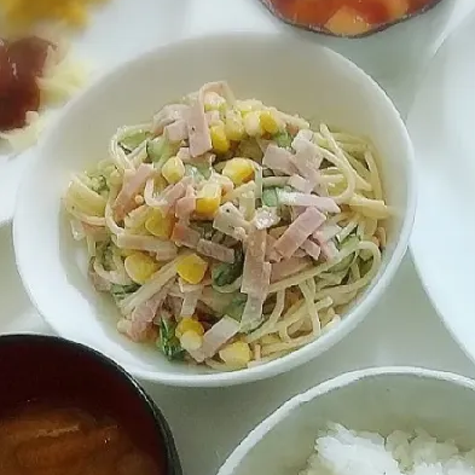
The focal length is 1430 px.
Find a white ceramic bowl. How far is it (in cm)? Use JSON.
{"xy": [138, 102], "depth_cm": 52.2}
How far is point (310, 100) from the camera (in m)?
0.524
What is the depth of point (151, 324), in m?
0.492
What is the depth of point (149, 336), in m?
0.493
